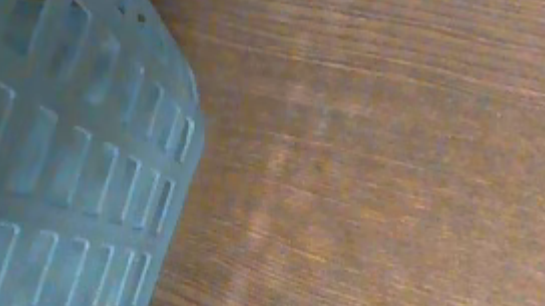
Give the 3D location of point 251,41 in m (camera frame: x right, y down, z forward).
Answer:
(-0.012, -0.065, 0.384)

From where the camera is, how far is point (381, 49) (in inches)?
14.19

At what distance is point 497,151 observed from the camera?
0.327 metres

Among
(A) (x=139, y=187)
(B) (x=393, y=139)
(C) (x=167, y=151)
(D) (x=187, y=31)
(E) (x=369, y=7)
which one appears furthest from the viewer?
(D) (x=187, y=31)

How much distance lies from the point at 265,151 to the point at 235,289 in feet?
0.253

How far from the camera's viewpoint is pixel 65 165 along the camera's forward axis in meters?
0.222

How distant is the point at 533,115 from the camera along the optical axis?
12.89 inches

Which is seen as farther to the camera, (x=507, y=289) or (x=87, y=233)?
(x=507, y=289)

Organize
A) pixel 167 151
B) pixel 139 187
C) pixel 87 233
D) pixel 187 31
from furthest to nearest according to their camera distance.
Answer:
pixel 187 31
pixel 167 151
pixel 139 187
pixel 87 233

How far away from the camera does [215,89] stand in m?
0.382

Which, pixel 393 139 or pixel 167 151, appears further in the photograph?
pixel 393 139

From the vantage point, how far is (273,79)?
0.374 meters

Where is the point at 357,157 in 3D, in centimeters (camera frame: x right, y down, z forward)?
(4.6, 0.2, 34.7)

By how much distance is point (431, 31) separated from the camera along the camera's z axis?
355 millimetres

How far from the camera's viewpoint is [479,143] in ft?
1.086

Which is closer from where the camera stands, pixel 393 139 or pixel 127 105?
pixel 127 105

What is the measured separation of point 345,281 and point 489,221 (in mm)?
79

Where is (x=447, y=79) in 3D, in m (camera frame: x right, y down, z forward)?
(0.094, -0.040, 0.345)

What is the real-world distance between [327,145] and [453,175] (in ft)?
0.227

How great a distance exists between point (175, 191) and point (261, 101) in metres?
0.071

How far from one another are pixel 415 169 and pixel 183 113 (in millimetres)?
122

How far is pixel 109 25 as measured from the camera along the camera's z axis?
0.232m

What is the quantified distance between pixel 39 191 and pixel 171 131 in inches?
4.26
